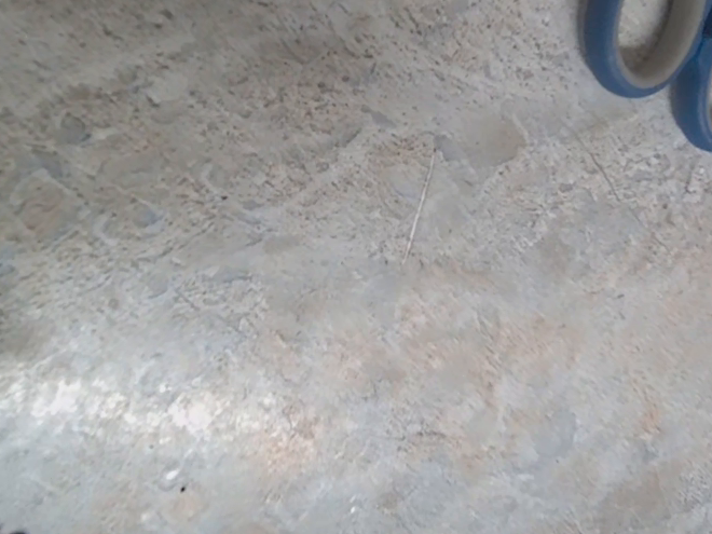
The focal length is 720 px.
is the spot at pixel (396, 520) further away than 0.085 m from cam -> Yep.
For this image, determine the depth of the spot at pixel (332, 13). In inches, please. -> Roughly 5 in.
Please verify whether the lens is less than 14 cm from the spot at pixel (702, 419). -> Nope.
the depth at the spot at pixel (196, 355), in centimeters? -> Roughly 14 cm.
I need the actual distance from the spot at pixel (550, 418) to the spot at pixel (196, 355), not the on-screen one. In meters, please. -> Roughly 0.10 m.
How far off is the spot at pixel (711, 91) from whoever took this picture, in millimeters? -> Roughly 179 mm.
